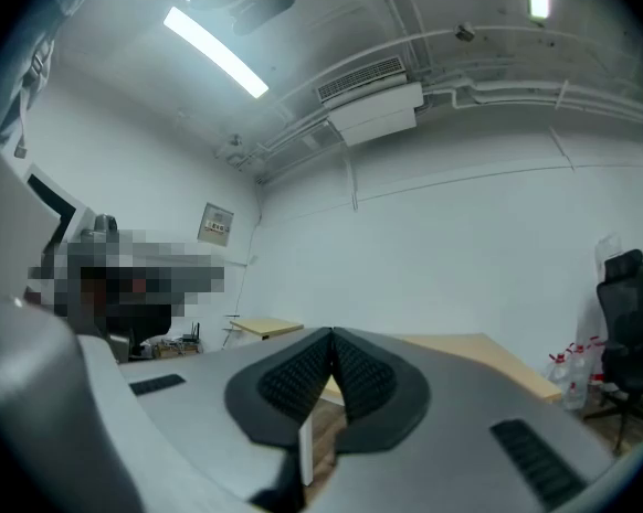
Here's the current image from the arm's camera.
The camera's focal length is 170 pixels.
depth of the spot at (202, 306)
Approx. 1.69 meters
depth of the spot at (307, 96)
Approx. 1.38 meters
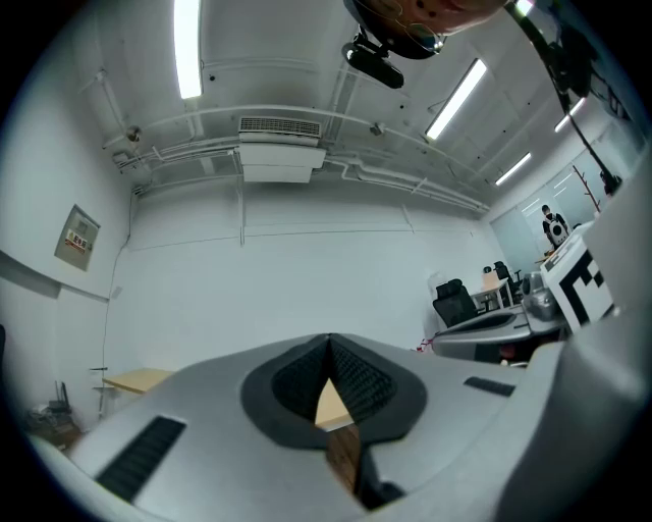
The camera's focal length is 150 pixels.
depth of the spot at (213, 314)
Approx. 1.11 meters
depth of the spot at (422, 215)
Approx. 2.40 meters
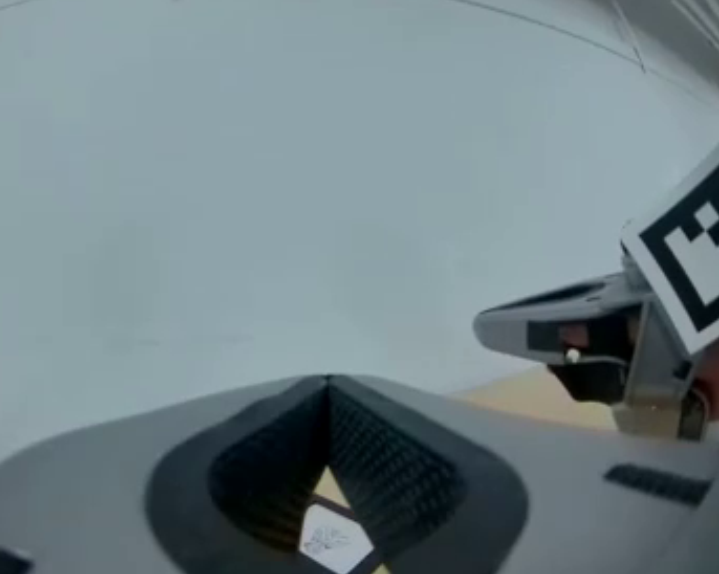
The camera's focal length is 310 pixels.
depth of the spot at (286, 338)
Approx. 0.69 meters
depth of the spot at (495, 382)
Approx. 0.84 meters
